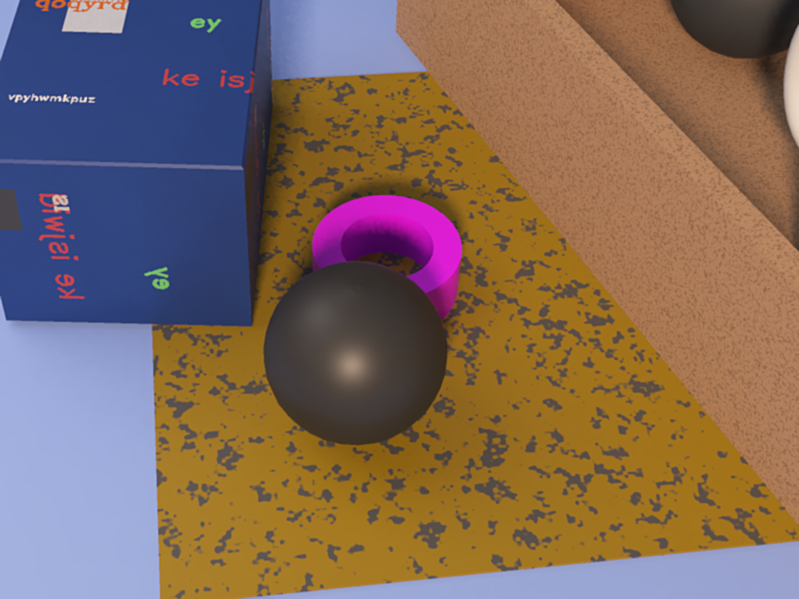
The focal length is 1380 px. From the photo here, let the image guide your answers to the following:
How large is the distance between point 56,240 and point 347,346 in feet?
0.35

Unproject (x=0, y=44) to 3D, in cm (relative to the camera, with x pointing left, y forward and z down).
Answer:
(16.6, 57.6, -10.6)

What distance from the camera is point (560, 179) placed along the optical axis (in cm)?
49.7

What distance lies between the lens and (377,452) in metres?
0.44

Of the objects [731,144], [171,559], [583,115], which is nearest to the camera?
[171,559]

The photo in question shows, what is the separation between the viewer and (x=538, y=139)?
0.50m

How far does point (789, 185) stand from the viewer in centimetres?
52.9

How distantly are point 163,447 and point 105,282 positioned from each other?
2.36 inches

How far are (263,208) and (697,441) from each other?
179 millimetres

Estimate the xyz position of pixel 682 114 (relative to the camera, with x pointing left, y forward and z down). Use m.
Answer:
(-0.114, 0.556, -0.074)

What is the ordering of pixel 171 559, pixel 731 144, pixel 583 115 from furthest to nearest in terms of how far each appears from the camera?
pixel 731 144, pixel 583 115, pixel 171 559

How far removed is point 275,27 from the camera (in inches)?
23.31

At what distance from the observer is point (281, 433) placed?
0.44 m

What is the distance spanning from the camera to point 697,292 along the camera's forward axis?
437mm

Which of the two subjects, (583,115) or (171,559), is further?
(583,115)

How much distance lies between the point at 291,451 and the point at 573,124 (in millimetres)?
149

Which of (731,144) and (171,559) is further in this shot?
(731,144)

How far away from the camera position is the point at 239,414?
0.45 metres

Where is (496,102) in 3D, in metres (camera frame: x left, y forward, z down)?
(-0.037, 0.525, -0.075)

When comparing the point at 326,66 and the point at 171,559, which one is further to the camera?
the point at 326,66

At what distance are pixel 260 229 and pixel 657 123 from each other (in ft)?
0.49

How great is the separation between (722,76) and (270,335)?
257 millimetres

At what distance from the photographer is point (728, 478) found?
0.43 metres
